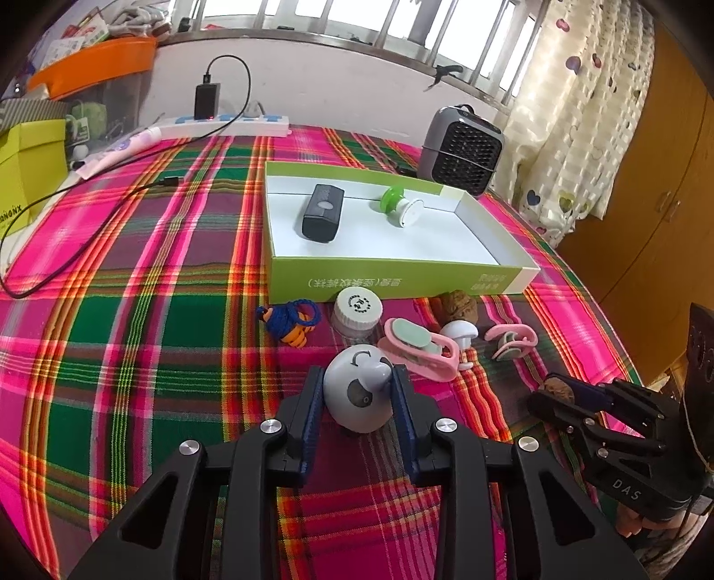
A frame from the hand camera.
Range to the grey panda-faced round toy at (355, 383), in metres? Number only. 0.109
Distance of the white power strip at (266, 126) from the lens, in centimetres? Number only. 36.5
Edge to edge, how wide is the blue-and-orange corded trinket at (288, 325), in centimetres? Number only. 2.8
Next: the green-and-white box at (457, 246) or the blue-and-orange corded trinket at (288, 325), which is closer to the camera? blue-and-orange corded trinket
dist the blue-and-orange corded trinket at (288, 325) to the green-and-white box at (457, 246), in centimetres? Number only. 20.5
